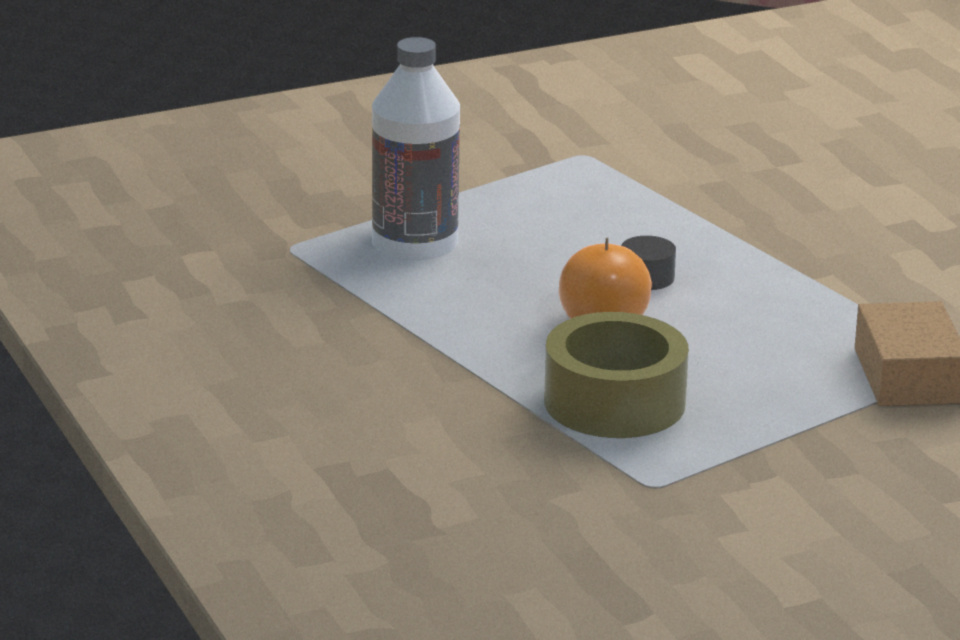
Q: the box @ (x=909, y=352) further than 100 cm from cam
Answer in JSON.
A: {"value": true}
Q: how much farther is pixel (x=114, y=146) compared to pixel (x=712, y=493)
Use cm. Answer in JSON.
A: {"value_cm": 49}
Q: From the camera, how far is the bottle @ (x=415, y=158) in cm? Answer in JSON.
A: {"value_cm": 247}
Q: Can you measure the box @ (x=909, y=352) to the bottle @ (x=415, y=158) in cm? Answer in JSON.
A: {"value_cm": 43}
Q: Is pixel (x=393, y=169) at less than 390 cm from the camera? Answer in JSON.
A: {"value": true}
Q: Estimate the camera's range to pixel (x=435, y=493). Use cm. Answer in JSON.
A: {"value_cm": 220}
